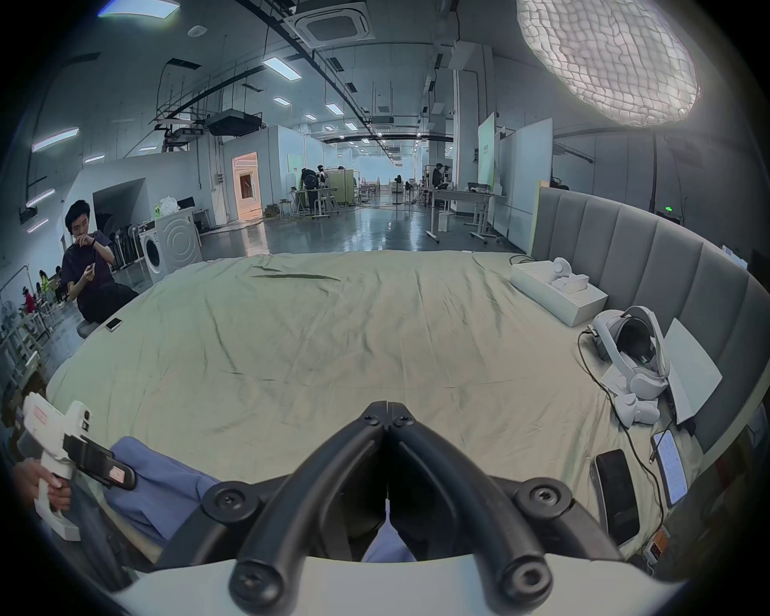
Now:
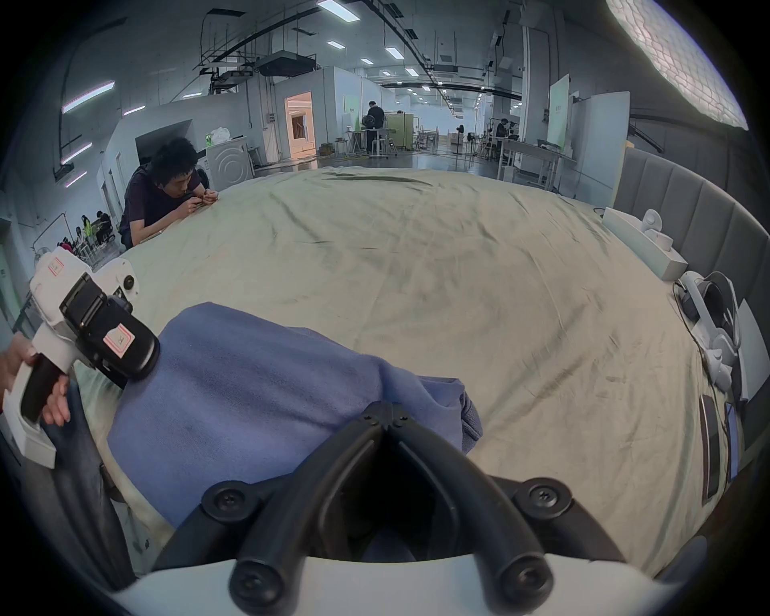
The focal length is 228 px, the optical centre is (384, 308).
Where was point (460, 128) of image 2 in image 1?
[397, 178]
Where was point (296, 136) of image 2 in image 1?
[244, 196]
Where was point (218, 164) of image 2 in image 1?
[166, 236]
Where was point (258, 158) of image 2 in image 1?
[208, 220]
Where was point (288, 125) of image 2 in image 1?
[236, 185]
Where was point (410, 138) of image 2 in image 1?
[352, 193]
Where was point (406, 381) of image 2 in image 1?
hidden
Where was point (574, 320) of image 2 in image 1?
hidden
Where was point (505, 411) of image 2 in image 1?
hidden
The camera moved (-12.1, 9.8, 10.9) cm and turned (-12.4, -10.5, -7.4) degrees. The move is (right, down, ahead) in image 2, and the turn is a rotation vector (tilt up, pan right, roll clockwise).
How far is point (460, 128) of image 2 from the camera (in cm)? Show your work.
Same point in image 1: (397, 178)
Lens distortion: too large to triangulate
Depth by eye ≈ 471.1 cm
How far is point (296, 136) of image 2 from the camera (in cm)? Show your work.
Same point in image 1: (244, 196)
Lens distortion: too large to triangulate
Depth by eye ≈ 571.7 cm
